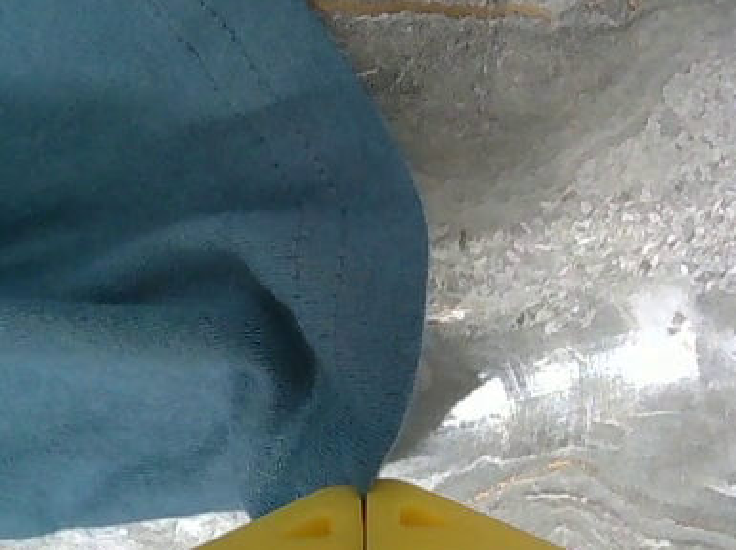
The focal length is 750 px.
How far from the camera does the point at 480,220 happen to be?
0.125 m

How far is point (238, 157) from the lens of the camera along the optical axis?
0.126 meters

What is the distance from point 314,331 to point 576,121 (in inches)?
2.21

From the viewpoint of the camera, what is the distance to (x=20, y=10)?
4.61 inches

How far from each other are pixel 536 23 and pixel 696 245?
0.150 feet

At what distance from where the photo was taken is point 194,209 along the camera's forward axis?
0.425 feet

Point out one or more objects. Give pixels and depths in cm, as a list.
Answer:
- slate-blue t-shirt (27, 203): 13.1 cm

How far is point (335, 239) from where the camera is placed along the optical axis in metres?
0.129

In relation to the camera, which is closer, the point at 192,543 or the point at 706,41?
the point at 706,41

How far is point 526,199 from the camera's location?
123 millimetres

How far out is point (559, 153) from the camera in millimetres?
120

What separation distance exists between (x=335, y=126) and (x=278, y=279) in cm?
2.9

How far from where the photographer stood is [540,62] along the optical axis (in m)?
0.115

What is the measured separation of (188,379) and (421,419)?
0.043 meters

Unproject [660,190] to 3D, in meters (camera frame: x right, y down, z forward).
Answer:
(0.048, -0.014, 0.122)

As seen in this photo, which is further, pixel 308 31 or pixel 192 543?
pixel 192 543

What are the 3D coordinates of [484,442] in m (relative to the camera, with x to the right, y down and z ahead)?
(0.022, 0.031, 0.140)
